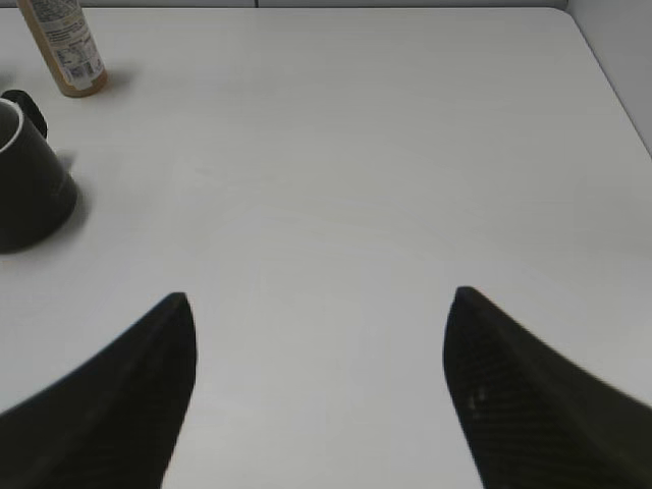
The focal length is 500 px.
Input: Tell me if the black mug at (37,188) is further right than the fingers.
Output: No
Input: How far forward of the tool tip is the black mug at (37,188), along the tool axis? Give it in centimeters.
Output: 26 centimeters
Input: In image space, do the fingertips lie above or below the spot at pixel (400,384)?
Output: Above
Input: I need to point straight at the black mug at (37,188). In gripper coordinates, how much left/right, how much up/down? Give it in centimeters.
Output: 21 centimeters to the left, 6 centimeters down
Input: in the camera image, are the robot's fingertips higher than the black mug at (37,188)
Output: No
